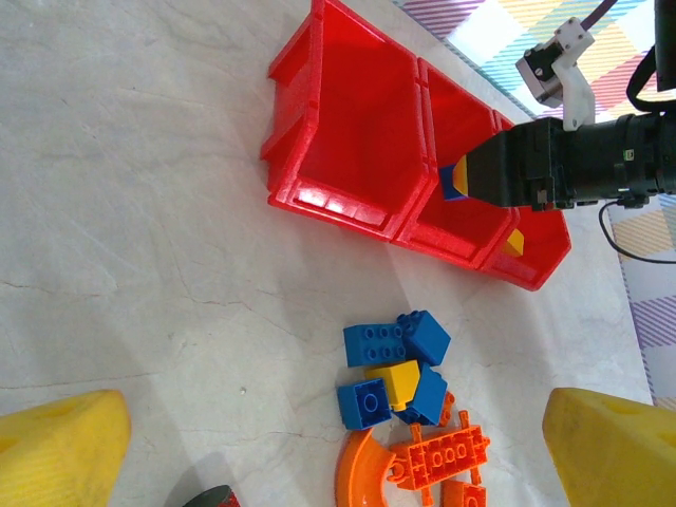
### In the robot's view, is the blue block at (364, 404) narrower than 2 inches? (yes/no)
yes

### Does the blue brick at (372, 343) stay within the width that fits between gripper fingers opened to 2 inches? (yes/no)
yes

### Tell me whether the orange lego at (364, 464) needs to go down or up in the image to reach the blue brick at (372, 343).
up

